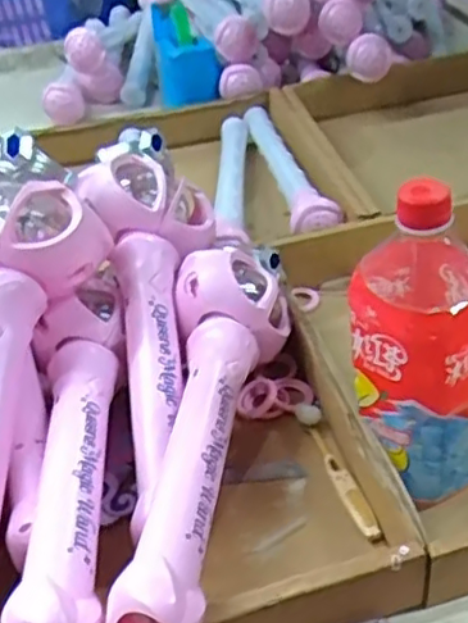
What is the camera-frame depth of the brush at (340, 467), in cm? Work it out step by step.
Edge pixels: (303, 404), (377, 541)
Real size across the view: about 11.3 cm
Apparent size = sqrt((377 - 303)^2 + (541 - 404)^2) = 156 px
Focal length: about 770 px
Depth = focal length * real size / apparent size = 770 * 11.3 / 156 = 55.8 cm
